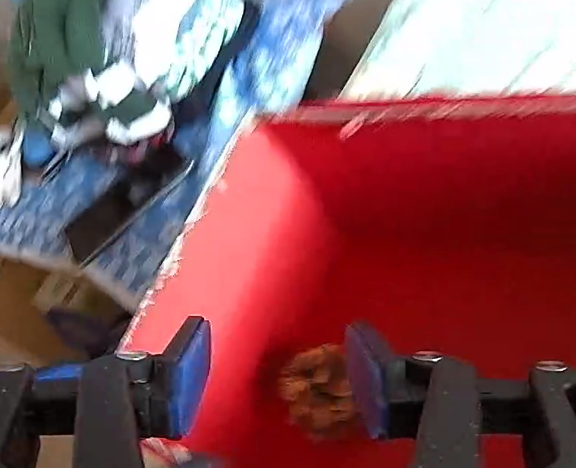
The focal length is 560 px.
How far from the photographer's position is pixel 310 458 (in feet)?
1.023

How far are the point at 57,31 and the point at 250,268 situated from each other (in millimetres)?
345

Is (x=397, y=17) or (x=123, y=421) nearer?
(x=123, y=421)

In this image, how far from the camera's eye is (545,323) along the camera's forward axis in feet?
0.962

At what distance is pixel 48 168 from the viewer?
727 millimetres

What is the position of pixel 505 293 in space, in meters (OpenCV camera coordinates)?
(0.128, 0.036, 0.316)

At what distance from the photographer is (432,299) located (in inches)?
13.39

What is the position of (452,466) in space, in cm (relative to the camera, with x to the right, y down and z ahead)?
(2.0, 2.9, 6.4)

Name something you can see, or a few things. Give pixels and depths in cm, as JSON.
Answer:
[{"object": "red box", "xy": [508, 193], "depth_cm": 27.9}, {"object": "pine cone", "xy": [318, 394], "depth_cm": 31.3}]

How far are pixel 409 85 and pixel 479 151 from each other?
0.722 feet

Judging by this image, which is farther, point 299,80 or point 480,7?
point 299,80

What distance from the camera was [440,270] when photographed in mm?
348

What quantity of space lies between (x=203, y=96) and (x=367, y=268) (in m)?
0.328

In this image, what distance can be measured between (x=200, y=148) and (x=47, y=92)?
0.187m

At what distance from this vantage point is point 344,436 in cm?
30.8

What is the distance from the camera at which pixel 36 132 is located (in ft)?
2.340

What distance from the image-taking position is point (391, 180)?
313 millimetres

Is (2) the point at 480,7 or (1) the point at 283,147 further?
(2) the point at 480,7
